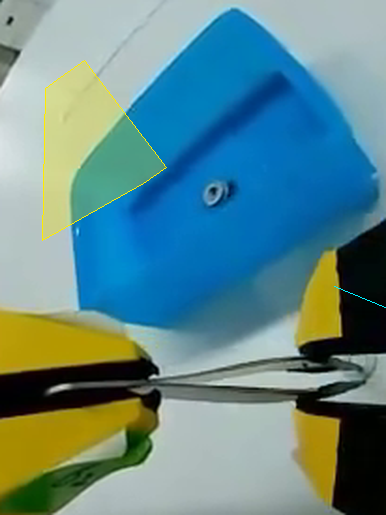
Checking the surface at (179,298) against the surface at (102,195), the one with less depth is the surface at (179,298).
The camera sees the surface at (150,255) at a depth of 27 centimetres.
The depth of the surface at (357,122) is 18 centimetres.
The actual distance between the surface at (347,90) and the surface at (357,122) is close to 2 centimetres.
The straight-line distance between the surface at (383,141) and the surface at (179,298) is 13 centimetres.
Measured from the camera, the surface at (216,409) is 19 centimetres away.
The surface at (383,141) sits 17 centimetres from the camera.
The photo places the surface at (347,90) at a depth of 19 centimetres.
